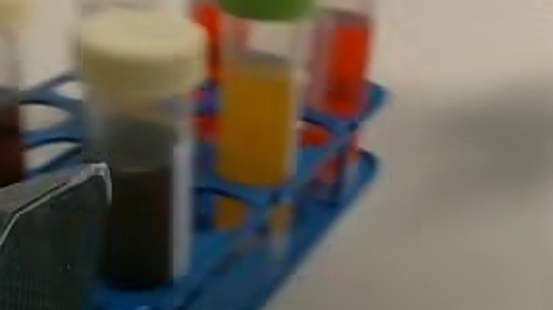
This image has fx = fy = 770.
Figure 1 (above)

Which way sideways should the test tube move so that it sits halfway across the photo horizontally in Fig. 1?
right
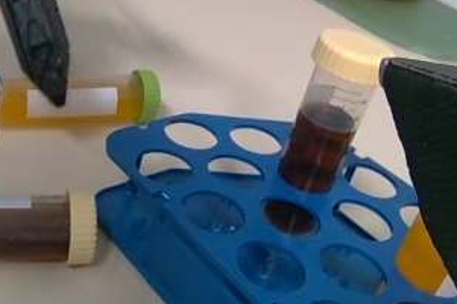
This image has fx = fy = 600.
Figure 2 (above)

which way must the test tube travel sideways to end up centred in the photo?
left
